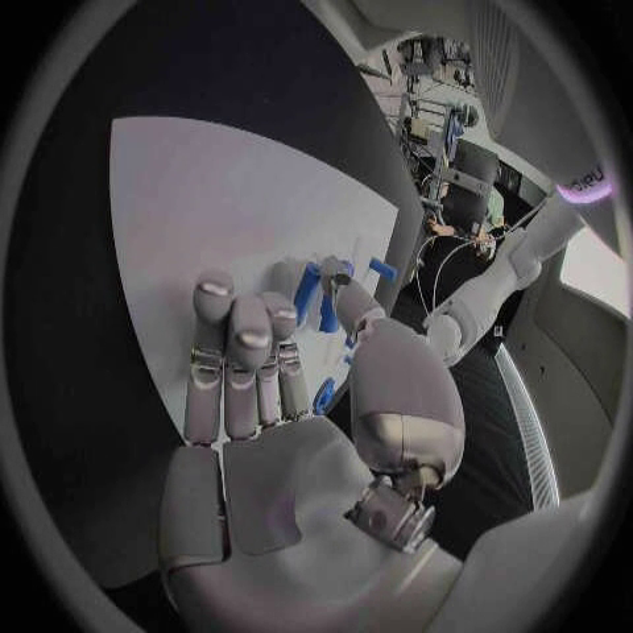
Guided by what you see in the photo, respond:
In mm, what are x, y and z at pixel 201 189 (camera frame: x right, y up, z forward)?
(-61, 55, 76)

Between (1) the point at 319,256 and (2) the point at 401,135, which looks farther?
(2) the point at 401,135

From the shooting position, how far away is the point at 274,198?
0.114 m

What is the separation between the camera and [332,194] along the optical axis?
0.157m

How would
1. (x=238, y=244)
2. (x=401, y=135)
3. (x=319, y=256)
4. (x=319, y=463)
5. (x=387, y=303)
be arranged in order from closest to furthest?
(x=319, y=463), (x=238, y=244), (x=319, y=256), (x=387, y=303), (x=401, y=135)

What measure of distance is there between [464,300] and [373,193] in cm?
32.3

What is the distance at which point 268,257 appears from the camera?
131 mm

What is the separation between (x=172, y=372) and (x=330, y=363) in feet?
0.878

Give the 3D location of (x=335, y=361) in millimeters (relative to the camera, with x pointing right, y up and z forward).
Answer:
(44, -76, 352)

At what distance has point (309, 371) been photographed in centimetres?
26.5

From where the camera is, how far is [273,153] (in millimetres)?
98

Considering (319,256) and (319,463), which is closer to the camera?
(319,463)

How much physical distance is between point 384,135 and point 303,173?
0.159 meters

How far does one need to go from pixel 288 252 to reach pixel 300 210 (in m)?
0.030

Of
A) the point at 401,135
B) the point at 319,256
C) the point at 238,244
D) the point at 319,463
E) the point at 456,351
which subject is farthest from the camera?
the point at 401,135

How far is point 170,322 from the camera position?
0.292 feet

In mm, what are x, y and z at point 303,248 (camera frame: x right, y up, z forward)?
(-9, 48, 156)

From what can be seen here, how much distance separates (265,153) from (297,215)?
4.9cm

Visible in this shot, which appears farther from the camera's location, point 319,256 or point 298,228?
point 319,256

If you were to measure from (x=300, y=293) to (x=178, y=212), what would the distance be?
10.8cm

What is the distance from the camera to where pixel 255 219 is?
0.110 meters

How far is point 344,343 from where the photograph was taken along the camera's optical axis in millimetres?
348

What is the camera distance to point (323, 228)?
0.544 feet
